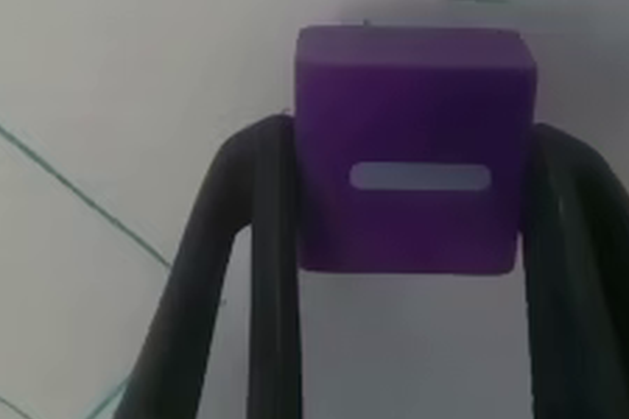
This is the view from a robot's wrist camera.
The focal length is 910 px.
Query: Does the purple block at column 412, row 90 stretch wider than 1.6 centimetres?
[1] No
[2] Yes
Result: [2]
